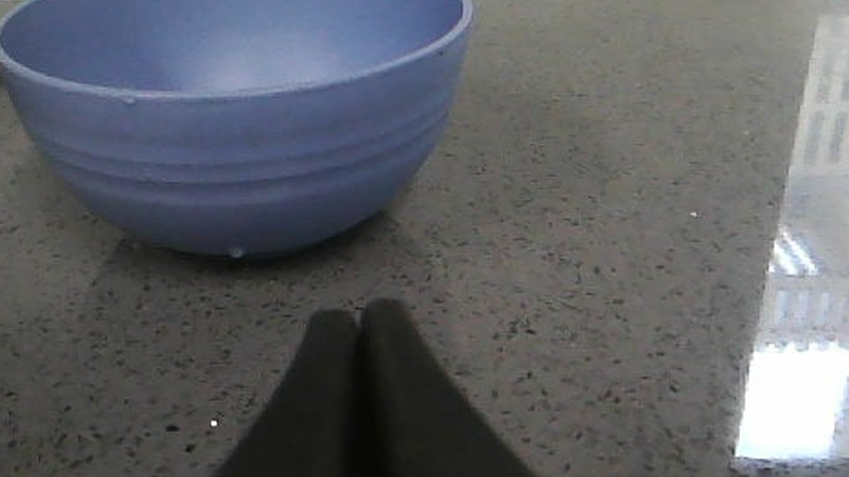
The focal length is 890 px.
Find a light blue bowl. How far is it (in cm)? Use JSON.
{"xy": [235, 104], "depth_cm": 21.8}
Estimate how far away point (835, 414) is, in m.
0.220
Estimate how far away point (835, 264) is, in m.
0.278
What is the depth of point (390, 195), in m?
0.272
